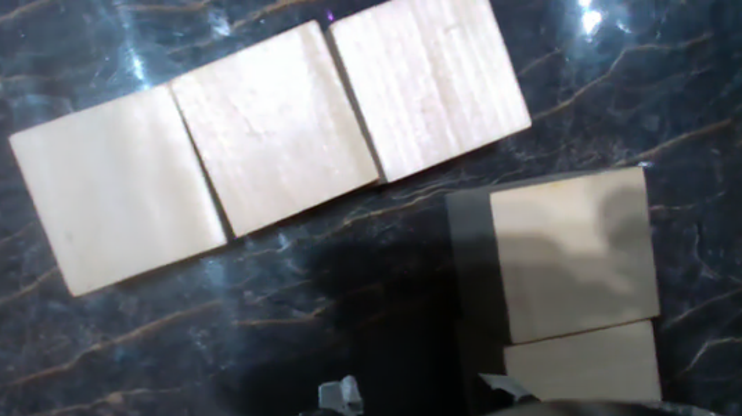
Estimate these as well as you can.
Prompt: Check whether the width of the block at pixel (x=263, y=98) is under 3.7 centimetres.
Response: nope

